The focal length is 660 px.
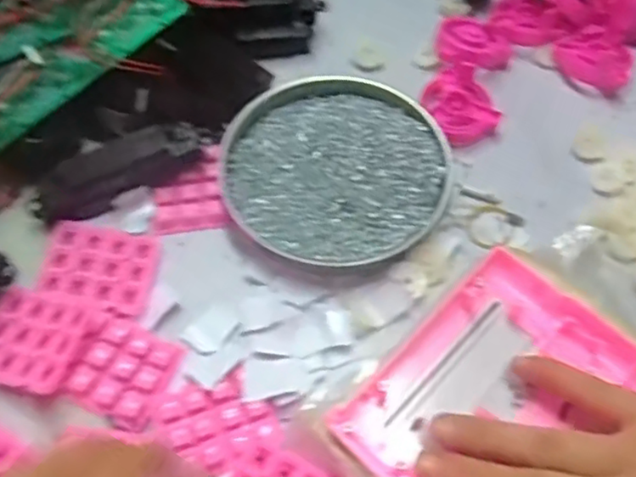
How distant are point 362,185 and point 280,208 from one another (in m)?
0.052

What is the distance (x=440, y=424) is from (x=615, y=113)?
0.899 ft

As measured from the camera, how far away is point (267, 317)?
1.213ft

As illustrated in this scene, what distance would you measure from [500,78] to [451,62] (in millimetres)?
42

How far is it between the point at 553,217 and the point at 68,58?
308 millimetres

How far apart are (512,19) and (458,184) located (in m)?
0.145

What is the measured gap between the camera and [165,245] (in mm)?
391

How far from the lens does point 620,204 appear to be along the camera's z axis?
40.4cm

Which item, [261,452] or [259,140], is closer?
[261,452]

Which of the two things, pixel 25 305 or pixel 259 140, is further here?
pixel 259 140

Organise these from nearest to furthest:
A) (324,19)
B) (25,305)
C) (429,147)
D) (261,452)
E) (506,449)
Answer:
(506,449), (261,452), (25,305), (429,147), (324,19)

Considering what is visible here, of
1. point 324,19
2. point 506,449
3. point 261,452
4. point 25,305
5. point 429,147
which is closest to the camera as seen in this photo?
point 506,449

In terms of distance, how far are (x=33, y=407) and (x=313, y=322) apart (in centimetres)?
14.9

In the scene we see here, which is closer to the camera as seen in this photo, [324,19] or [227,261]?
[227,261]

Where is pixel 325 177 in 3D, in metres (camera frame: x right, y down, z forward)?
(0.005, -0.038, 0.411)

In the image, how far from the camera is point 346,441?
0.986 ft

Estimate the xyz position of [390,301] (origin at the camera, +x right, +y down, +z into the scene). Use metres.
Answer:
(0.041, 0.036, 0.372)

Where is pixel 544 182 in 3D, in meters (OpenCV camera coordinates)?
(0.145, -0.036, 0.417)

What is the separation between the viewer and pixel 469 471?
0.286 m

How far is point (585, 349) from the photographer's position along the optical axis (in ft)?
1.079

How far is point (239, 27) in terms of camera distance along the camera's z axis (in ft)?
1.478

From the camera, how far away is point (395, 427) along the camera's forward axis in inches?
12.20

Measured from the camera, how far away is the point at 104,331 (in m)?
0.357
